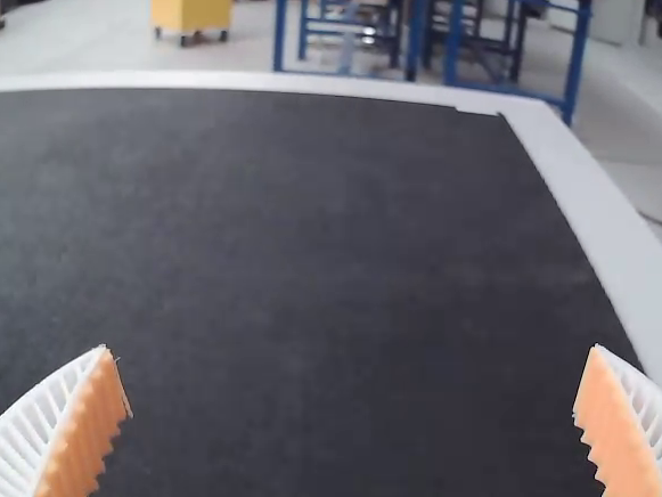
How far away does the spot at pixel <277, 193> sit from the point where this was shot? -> 636 mm.
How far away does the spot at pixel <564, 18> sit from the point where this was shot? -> 6273 mm.
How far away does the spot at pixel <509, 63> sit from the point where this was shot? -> 4501 mm.
